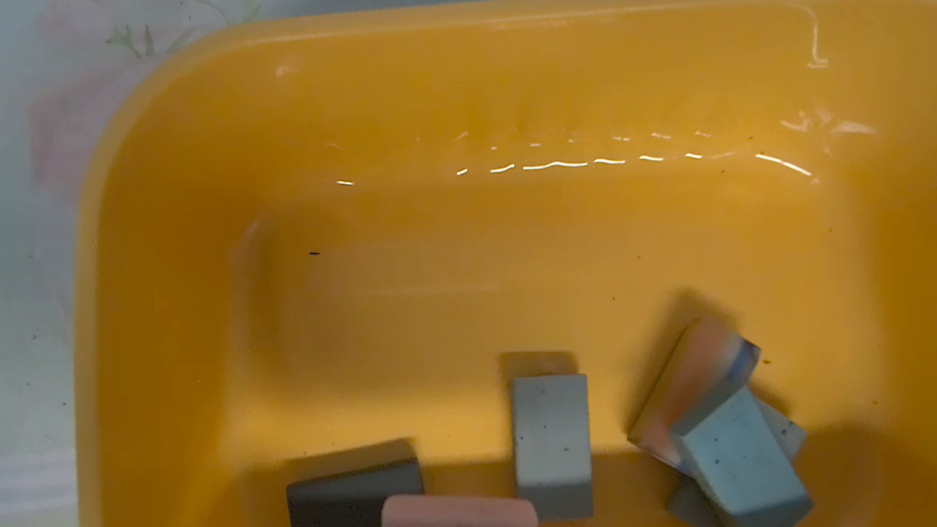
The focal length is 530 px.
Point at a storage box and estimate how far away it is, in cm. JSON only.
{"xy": [604, 90], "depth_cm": 15.4}
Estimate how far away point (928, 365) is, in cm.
16.6
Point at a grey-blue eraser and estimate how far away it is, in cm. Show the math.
Position in the image: (552, 444)
Edges: (514, 450), (590, 445)
Size in the image = √((590 − 514)² + (450 − 445)²) = 76 px
True size ≈ 2.4 cm
Distance from the camera = focal length × true size ÷ size in the image = 530 × 2.4 ÷ 76 = 16.7 cm
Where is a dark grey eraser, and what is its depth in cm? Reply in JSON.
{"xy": [350, 503], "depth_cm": 17.5}
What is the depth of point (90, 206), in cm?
12.6
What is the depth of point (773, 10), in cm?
13.0
